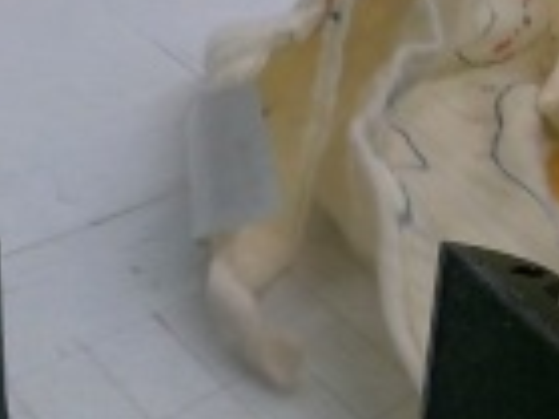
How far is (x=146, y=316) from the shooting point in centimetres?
19.4

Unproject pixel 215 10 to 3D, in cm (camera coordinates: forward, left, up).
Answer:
(33.0, 2.5, 7.4)

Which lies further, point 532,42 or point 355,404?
point 532,42

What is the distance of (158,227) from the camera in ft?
0.721

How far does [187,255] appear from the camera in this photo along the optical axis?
0.703 feet

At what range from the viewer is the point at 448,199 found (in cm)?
26.2

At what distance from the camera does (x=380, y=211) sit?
0.210m

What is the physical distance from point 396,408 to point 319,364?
1.9cm

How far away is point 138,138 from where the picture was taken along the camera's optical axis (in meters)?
0.249

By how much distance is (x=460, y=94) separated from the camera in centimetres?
30.6

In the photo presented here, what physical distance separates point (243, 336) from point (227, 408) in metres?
0.020

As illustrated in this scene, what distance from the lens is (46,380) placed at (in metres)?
0.171

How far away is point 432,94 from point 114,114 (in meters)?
0.108

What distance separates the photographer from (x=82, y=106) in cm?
25.4

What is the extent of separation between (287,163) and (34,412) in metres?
0.087

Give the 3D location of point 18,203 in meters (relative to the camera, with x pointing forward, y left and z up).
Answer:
(0.212, 0.066, 0.002)

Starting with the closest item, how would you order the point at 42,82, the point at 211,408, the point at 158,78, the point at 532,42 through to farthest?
the point at 211,408 → the point at 42,82 → the point at 158,78 → the point at 532,42

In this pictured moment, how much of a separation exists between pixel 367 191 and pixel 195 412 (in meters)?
0.069

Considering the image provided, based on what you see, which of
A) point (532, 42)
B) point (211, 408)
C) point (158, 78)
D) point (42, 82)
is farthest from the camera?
point (532, 42)

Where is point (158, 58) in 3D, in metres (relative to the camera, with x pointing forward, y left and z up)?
(0.290, 0.041, 0.050)

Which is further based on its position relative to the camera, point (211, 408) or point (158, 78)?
point (158, 78)

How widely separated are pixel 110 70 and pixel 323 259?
0.098 metres

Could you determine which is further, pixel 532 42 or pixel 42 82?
pixel 532 42
